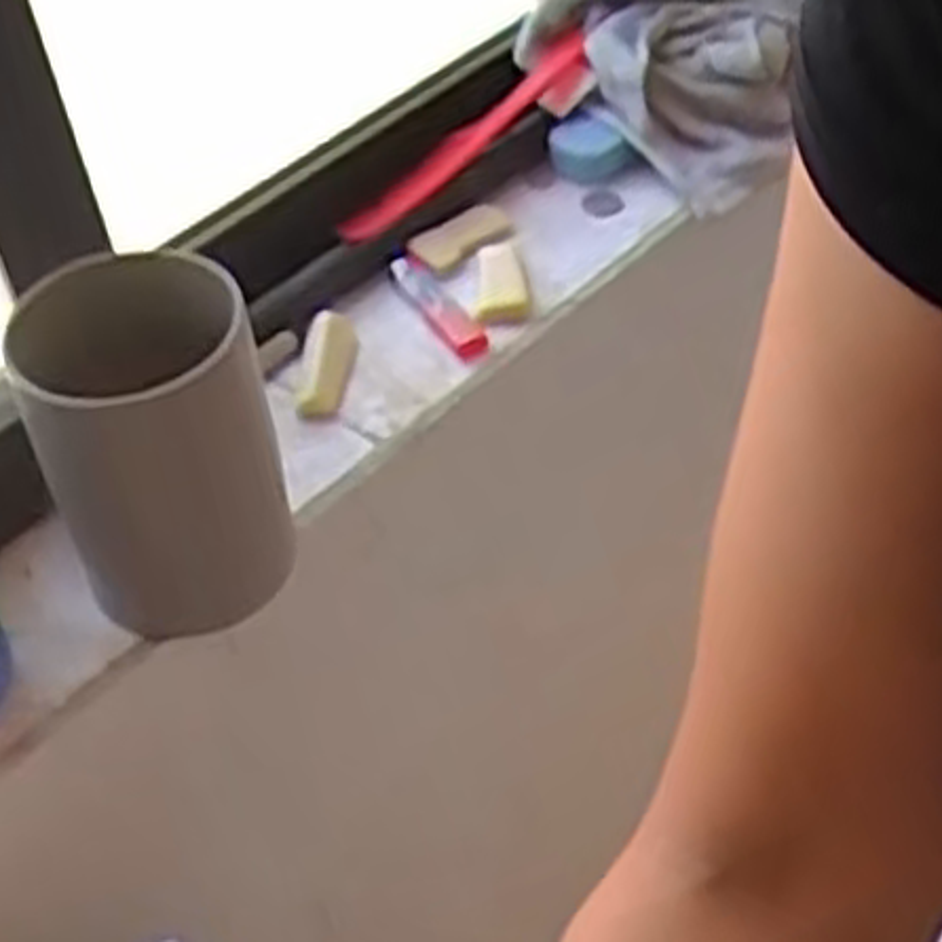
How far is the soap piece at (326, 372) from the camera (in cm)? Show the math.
Edge pixels: (337, 312), (315, 421)
True span ≈ 6.0 cm
Span in pixels = sqrt((337 - 315)^2 + (421 - 312)^2) = 111 px
Focal length ≈ 1480 px
Depth = focal length * true span / span in pixels = 1480 * 6.0 / 111 = 80.0 cm
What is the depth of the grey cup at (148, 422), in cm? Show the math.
Edge pixels: (101, 253), (198, 635)
True span ≈ 17.7 cm
Span in pixels = sqrt((198 - 101)^2 + (635 - 253)^2) = 394 px
Depth = focal length * true span / span in pixels = 1480 * 17.7 / 394 = 66.5 cm
